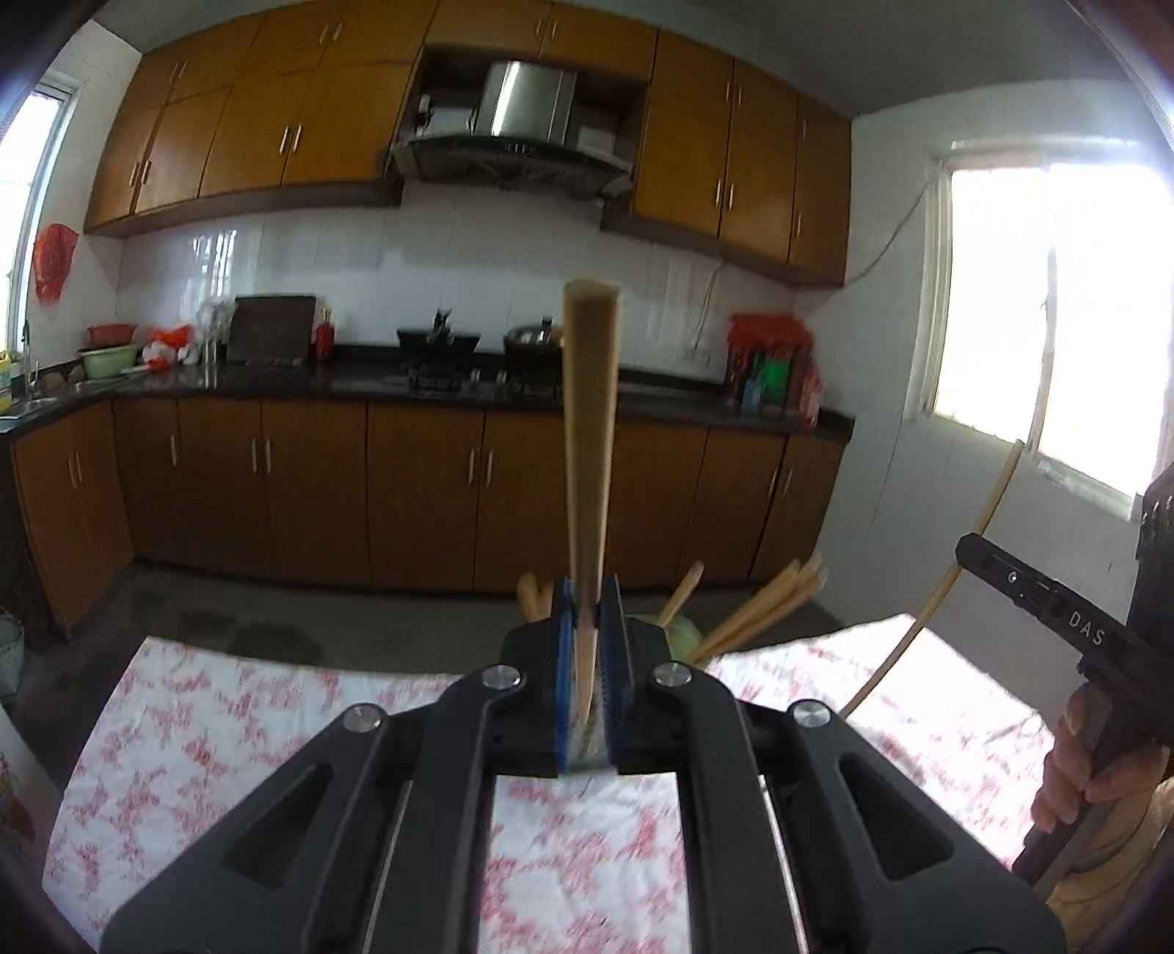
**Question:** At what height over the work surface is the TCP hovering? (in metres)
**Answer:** 0.293 m

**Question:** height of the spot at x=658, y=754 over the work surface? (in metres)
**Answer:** 0.301 m

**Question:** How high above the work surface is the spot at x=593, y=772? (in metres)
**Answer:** 0.000 m

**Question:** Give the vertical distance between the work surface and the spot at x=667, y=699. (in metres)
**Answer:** 0.307 m

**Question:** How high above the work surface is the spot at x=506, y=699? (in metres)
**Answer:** 0.302 m

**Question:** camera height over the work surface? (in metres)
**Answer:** 0.366 m

